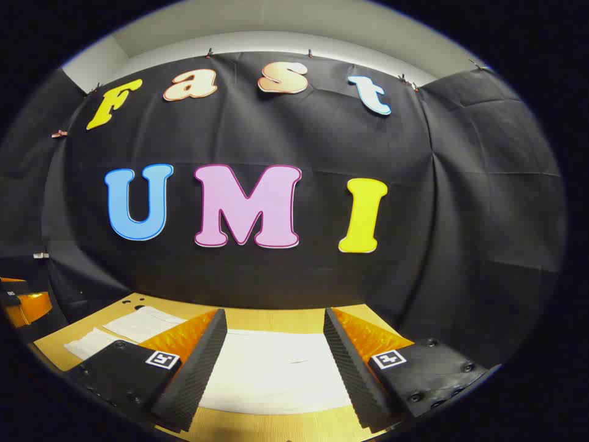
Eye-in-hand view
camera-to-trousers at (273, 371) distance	31.6 cm
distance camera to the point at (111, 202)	51.2 cm
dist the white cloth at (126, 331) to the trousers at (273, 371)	46.1 cm
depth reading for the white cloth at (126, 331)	33.0 cm
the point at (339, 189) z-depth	62.0 cm
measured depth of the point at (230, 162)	55.9 cm
